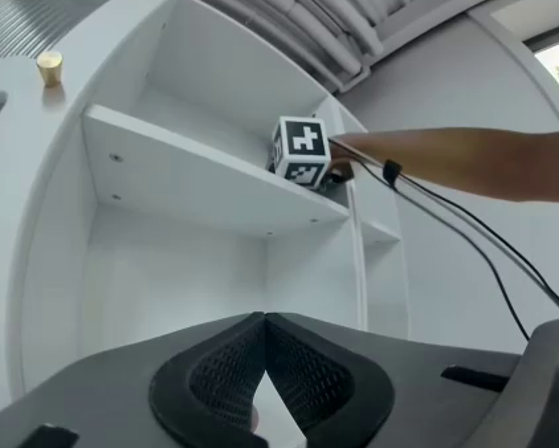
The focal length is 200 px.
Query: Seen from the camera, which is farther off, the surface at <322, 332> or the white shelf at <187, 175>?
Result: the white shelf at <187, 175>
Query: What distance is the surface at <123, 312> from the camera at (cm)?
Result: approximately 27.3 centimeters
Query: How far is the surface at <160, 138> from me, looking through this camera (cm)?
Result: approximately 15.2 centimeters
Query: Along the viewing direction, how far away is the surface at <247, 369> (cm)?
Result: approximately 8.8 centimeters
Query: Could you estimate how far the surface at <366, 212> is from the camera (cm)?
Result: approximately 63.8 centimeters
Query: I want the one farther from the camera, the surface at <364, 214> or the surface at <86, 232>.
Result: the surface at <364, 214>
Query: Could you work out the distance between the white shelf at <187, 175> and the surface at <366, 212> (cm)?
Result: approximately 57.8 centimeters
